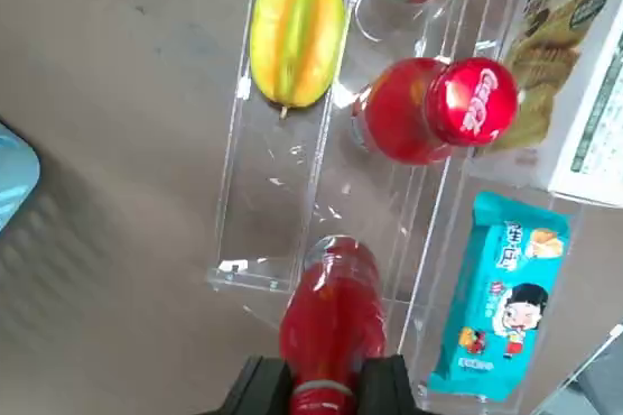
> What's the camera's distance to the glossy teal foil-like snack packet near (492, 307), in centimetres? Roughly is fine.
24 centimetres
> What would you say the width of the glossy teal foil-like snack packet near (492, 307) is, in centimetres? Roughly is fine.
5 centimetres
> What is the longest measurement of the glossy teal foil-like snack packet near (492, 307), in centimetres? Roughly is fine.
12 centimetres
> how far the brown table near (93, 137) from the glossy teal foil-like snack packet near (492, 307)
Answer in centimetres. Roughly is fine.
35 centimetres
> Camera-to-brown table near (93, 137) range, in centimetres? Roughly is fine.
37 centimetres
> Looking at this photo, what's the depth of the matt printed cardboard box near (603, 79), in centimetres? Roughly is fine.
15 centimetres
